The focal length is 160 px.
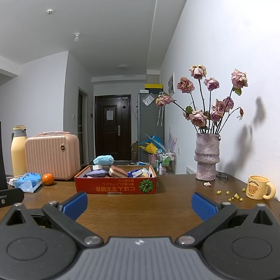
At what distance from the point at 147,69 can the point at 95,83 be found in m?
1.90

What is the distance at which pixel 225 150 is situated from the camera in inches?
36.89

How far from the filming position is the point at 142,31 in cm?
232.0

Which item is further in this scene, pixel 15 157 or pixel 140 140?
pixel 140 140

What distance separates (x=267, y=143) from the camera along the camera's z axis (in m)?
0.54

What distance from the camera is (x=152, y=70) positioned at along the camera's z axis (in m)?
3.96

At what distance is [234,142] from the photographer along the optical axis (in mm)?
825

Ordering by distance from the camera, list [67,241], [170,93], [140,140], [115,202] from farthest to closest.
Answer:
[140,140] > [170,93] > [115,202] > [67,241]

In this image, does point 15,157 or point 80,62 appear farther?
point 80,62

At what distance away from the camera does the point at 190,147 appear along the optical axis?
5.577 feet

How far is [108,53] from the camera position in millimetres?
3171

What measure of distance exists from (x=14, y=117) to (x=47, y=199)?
11.284 feet

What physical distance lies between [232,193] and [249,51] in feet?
2.31

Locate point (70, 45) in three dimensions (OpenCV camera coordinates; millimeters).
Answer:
(-1359, -1923, 2578)

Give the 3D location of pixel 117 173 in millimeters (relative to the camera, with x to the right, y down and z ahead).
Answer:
(-92, 133, 625)

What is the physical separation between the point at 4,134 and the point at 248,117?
170.14 inches

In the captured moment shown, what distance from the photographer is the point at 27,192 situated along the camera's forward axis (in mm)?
559
